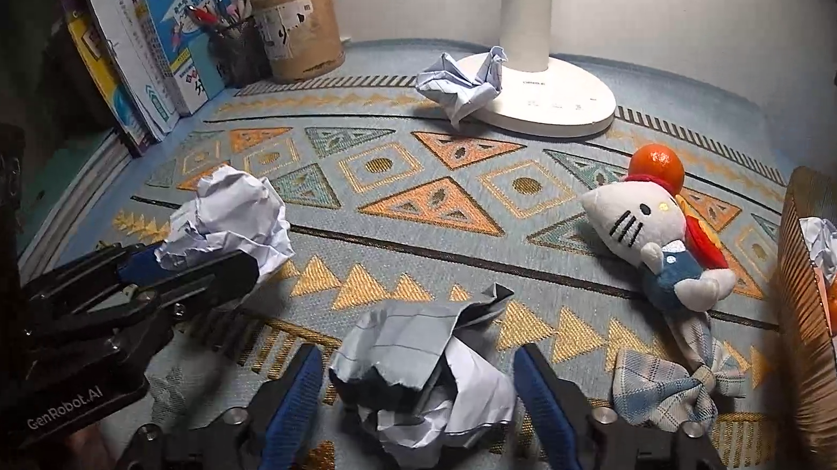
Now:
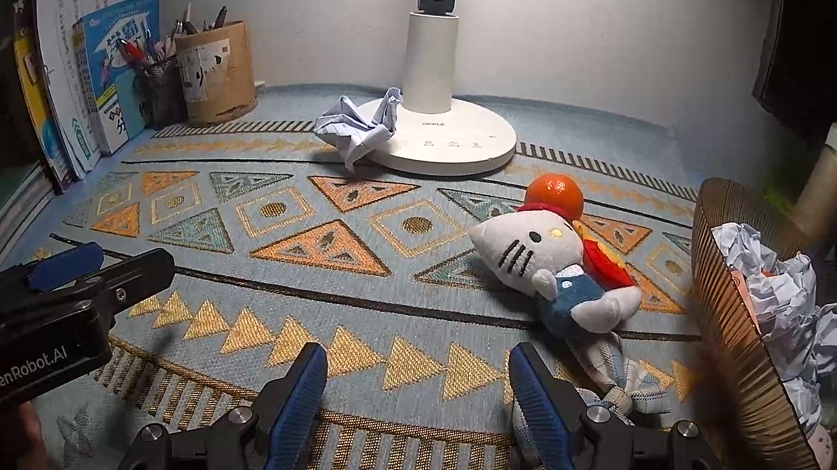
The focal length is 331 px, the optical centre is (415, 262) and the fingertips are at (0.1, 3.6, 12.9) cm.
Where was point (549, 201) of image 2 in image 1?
[654, 172]
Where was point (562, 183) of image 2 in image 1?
[666, 156]
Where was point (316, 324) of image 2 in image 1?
[432, 282]
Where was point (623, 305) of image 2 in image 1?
[721, 287]
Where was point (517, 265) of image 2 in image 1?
[628, 236]
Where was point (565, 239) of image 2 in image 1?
[671, 213]
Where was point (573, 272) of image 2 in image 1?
[676, 247]
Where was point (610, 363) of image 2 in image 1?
[701, 342]
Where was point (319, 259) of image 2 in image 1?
[432, 216]
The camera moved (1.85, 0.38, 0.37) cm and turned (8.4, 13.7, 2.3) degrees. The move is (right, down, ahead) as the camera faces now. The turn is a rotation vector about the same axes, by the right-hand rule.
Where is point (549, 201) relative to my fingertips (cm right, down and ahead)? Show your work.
Same point in image 1: (654, 172)
Lens distortion: too large to triangulate
Depth ≈ 18.4 cm
Right of the camera ≈ 8.0 cm
Down from the camera ≈ -3.7 cm
Offset = (right, down, depth) − fingertips = (8.0, -3.7, 18.4) − (0.1, 3.6, 12.9) = (7.9, -7.3, 5.5) cm
Between the fingers? no
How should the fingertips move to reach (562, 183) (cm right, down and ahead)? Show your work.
Same point in image 1: (666, 156)
Lens distortion: too large to triangulate
Depth ≈ 18.6 cm
Right of the camera ≈ 9.1 cm
Down from the camera ≈ -4.9 cm
Offset = (right, down, depth) − fingertips = (9.1, -4.9, 18.6) − (0.1, 3.6, 12.9) = (9.0, -8.5, 5.7) cm
Between the fingers? no
